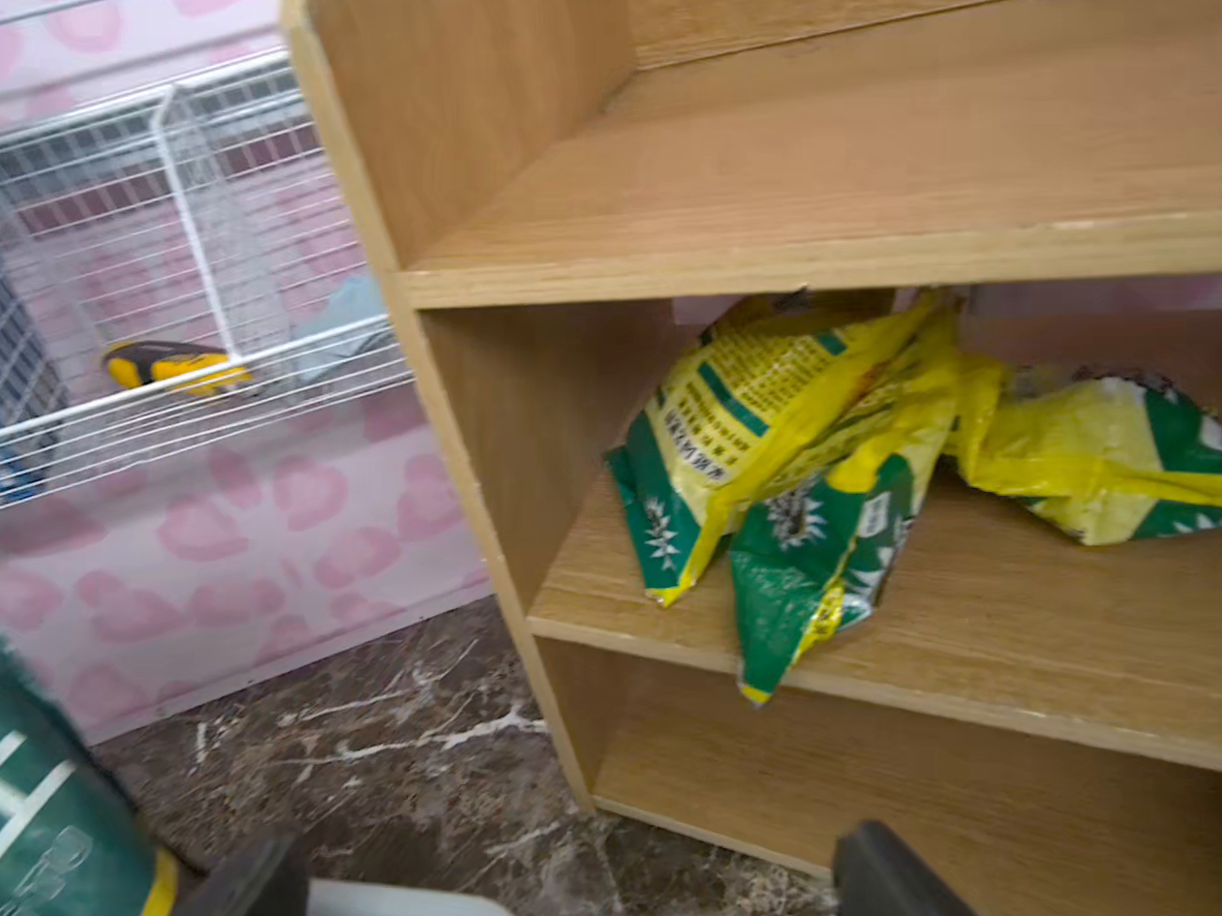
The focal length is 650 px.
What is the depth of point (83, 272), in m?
0.393
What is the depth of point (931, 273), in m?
0.147
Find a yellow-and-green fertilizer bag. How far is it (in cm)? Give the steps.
Position in the image: (821, 537)
Opposite edges: (741, 646), (959, 377)
Span in the image = sqrt((959 - 741)^2 + (646 - 377)^2) = 346 px
Real span ≈ 11.9 cm
Distance from the camera = focal length * real span / span in the image = 650 * 11.9 / 346 = 22.4 cm
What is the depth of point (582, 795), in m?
0.391
